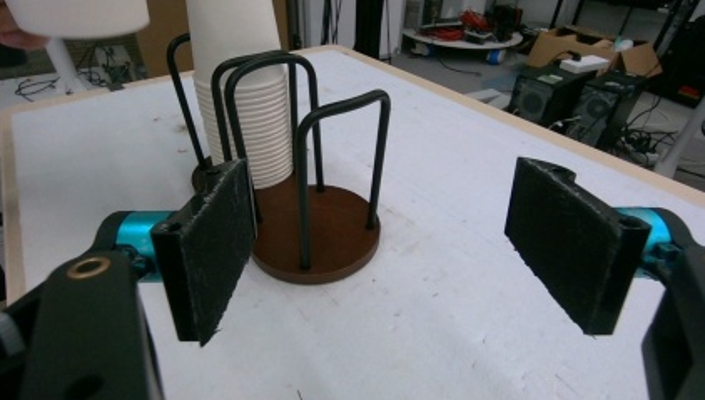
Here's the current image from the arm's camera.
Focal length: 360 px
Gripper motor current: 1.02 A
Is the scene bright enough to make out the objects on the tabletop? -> Yes, the tabletop is well lit and the objects on it are easy to make out.
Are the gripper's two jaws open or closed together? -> The jaws are open, with a wide gap between them.
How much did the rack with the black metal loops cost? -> The photo can't show what the rack cost, so I can't tell.
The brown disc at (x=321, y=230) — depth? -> I'd say 289 millimeters.
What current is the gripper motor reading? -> The gripper motor current reads 1.02 A.
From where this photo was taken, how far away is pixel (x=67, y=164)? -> It's about 374 millimeters away.
